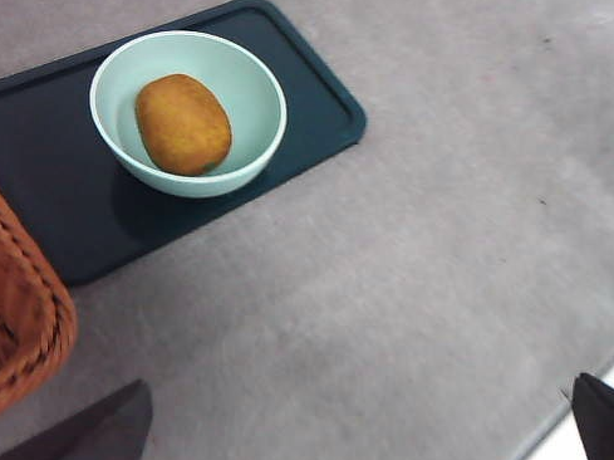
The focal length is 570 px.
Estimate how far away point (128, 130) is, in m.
0.391
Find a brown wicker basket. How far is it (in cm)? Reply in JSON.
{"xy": [13, 306], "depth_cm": 31.3}
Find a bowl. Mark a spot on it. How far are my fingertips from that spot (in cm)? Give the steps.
Where the fingertips would meet: pixel (369, 392), depth ≈ 12.3 cm
Bowl: pixel (231, 72), depth ≈ 41.1 cm
Ahead = object depth - fingertip depth = 41.1 - 12.3 = 28.8 cm
Right of the fingertips ≈ -9.7 cm
Down from the fingertips ≈ -16.2 cm
Distance = √(ahead² + right² + down²) = √(28.8² + (-9.7)² + (-16.2)²) = 34.4 cm
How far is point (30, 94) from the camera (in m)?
0.404
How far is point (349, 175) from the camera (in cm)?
44.8
